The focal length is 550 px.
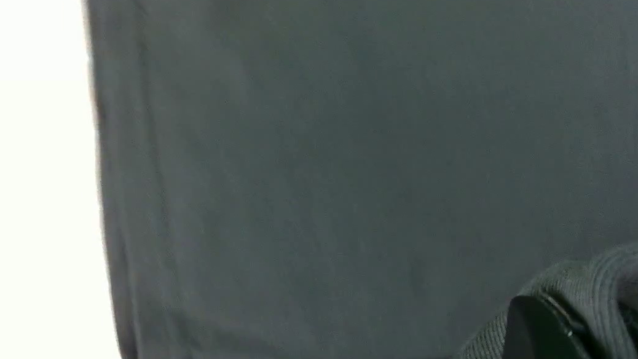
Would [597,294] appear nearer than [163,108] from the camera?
Yes

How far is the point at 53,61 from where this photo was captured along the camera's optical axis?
0.295 meters

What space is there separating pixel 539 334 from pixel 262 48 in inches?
9.59

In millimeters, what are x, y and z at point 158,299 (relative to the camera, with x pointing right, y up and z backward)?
(-79, -60, -280)

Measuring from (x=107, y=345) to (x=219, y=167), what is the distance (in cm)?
10.4

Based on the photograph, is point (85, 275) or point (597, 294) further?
point (85, 275)

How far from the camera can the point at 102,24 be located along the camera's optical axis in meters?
0.302

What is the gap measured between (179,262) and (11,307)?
7.9cm

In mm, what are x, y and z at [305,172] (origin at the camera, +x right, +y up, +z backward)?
(-7, 4, -299)

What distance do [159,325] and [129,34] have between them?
152 millimetres

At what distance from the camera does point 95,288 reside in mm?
281

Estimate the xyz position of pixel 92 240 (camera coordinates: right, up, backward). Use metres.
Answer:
(-0.113, -0.031, -0.285)

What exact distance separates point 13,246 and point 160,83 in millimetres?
108

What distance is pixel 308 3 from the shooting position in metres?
0.306

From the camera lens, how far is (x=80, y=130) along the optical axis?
29.3 cm

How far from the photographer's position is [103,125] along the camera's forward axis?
0.965 feet

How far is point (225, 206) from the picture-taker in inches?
11.60

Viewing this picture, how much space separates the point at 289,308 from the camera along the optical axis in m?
0.281

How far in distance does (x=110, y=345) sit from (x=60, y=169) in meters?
0.091

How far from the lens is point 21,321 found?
0.895 feet
